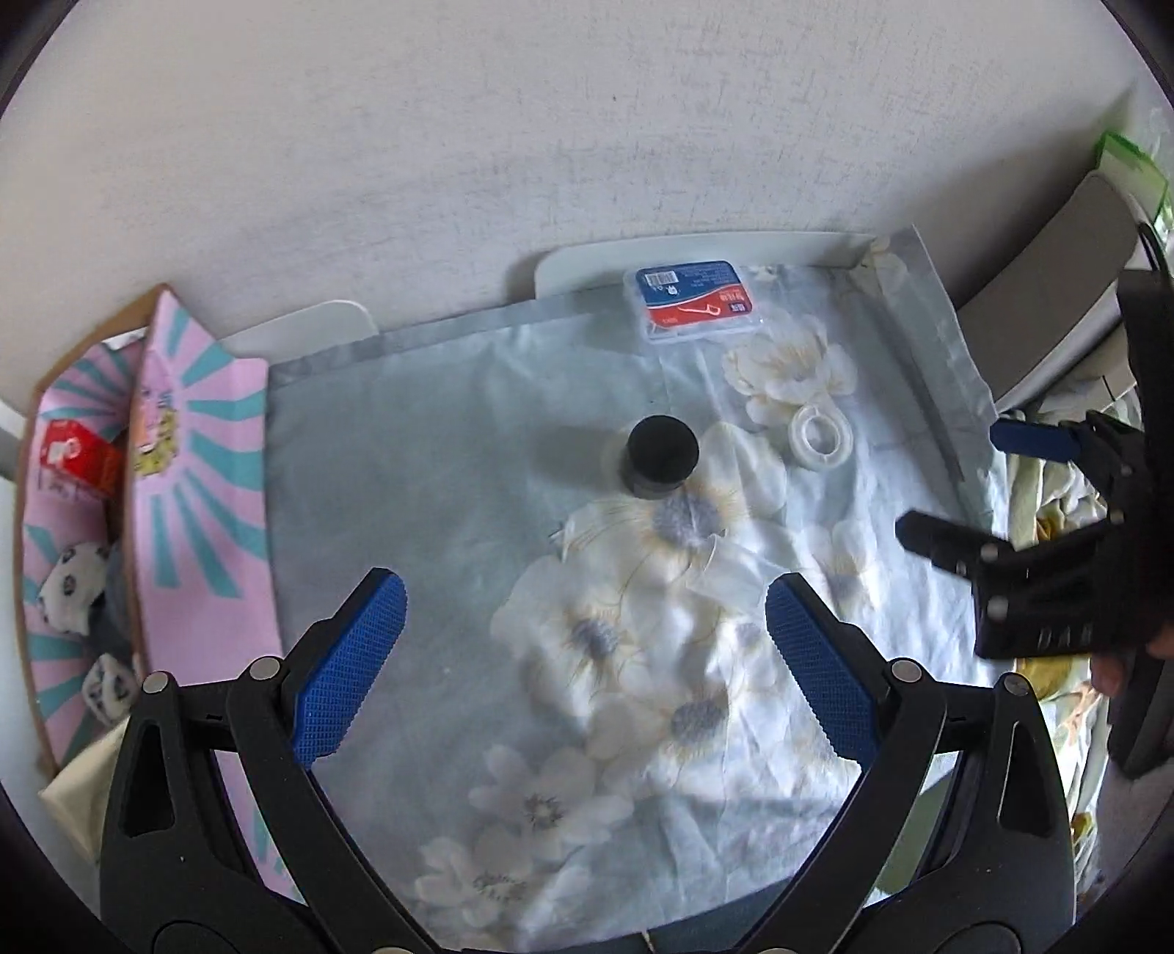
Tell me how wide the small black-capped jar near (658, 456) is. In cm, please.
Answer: approximately 3.5 centimeters
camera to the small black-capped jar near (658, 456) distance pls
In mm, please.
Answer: approximately 213 millimeters
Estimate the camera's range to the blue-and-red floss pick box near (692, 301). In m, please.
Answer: approximately 0.255 meters
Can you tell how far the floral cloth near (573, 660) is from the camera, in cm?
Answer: approximately 19.6 centimeters
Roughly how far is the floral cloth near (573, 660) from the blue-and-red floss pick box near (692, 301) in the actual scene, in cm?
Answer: approximately 21.0 centimeters
